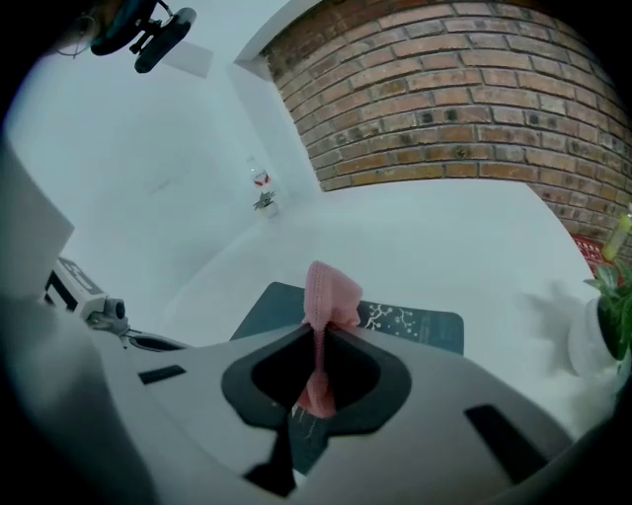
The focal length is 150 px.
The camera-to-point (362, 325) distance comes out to 11.0 cm.
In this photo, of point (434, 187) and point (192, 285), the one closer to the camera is point (434, 187).
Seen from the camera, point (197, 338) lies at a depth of 18.2 cm.
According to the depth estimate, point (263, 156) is 49.6 cm from the camera.
